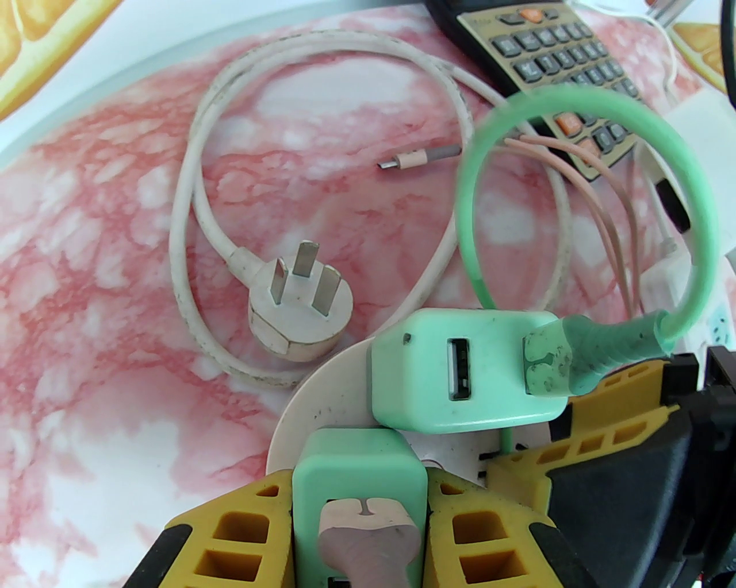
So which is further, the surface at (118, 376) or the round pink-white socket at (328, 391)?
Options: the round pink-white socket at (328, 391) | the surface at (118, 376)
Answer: the surface at (118, 376)
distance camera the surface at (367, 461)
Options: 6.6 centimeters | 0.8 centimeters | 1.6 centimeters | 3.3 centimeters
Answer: 6.6 centimeters
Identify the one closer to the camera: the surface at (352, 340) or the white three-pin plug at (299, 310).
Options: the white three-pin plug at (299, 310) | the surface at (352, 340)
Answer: the white three-pin plug at (299, 310)
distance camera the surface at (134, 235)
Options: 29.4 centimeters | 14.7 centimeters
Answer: 14.7 centimeters
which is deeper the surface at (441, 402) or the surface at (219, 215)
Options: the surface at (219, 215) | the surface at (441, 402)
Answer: the surface at (219, 215)
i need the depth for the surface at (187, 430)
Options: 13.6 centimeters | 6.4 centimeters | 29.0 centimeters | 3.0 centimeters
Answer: 13.6 centimeters
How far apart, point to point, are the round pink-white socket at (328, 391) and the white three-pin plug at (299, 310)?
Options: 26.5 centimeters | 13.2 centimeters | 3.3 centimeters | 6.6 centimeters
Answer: 3.3 centimeters
